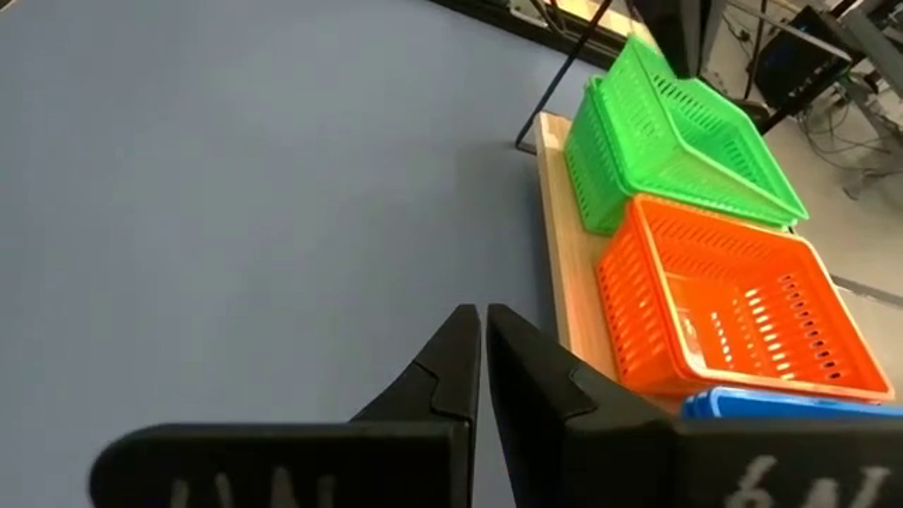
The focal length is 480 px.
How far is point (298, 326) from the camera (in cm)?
27.2
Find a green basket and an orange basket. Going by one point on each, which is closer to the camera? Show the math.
Green basket: pixel (666, 141), depth ≈ 28.2 cm
Orange basket: pixel (728, 316), depth ≈ 34.4 cm
Comparison: 28.2 < 34.4
Closer to the camera: green basket
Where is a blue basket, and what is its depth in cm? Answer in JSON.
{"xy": [723, 402], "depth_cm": 21.6}
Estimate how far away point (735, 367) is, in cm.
32.2
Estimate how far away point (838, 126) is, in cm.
262.4
